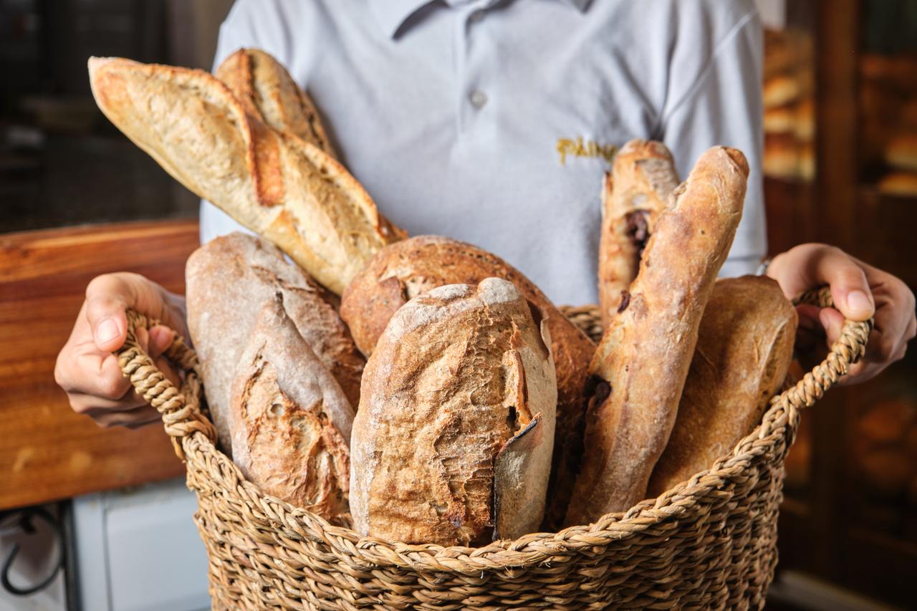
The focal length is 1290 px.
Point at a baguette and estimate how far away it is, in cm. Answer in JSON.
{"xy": [655, 337], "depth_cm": 93.2}
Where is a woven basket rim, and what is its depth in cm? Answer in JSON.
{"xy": [498, 551], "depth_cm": 80.2}
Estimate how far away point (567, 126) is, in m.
1.310
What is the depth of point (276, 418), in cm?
92.7
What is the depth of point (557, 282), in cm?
134.2
